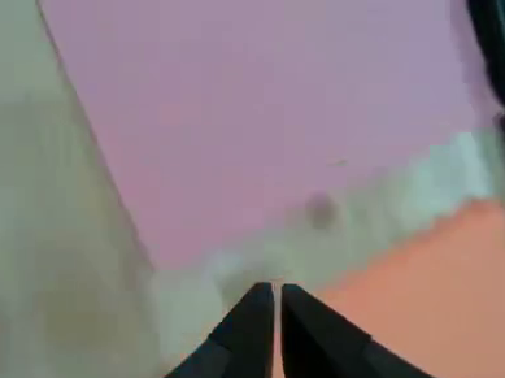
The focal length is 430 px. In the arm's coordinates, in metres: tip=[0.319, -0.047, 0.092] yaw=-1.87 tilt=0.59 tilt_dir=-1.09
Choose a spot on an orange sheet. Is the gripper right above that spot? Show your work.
Orange sheet: pixel (438, 312)
Going straight down, the gripper lands at: (168, 281)
Offset right in the picture ≈ 0.198 m
Offset up in the picture ≈ -0.027 m
Picture right, in the arm's axes = (cos(yaw), sin(yaw)) = (cos(-1.87), sin(-1.87)) = (-0.295, -0.956)
Picture up, in the arm's axes = (-sin(yaw), cos(yaw)) = (0.956, -0.295)
Move = offset right × picture right + offset up × picture up = 0.198 × (-0.295, -0.956) + (-0.027) × (0.956, -0.295) = (-0.084, -0.181) m
New position = tip + move = (0.319, -0.047) + (-0.084, -0.181) = (0.235, -0.228) m
Length of the move = √((-0.084)² + (-0.181)²) = 0.200 m
Lined up (within 0.02 m)? 0.200 ≥ 0.02, so no
